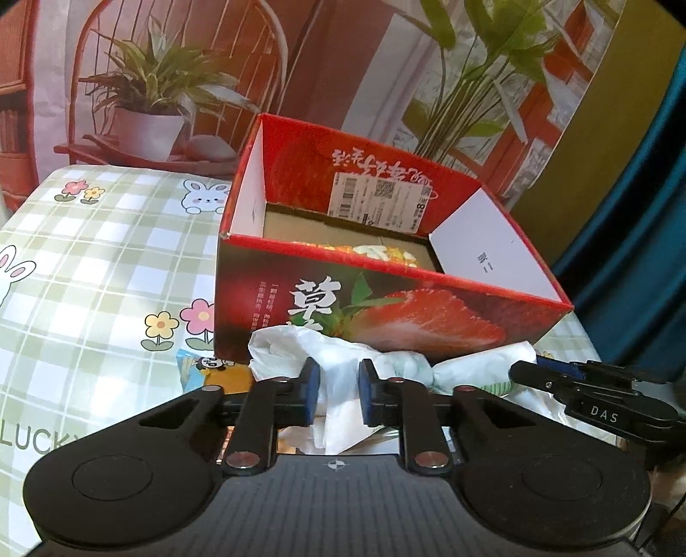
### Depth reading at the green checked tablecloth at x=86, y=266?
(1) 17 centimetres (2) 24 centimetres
2

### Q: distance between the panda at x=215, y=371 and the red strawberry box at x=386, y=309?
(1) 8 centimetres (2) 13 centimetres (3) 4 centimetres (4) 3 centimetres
2

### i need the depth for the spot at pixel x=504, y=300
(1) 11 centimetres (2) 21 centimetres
2

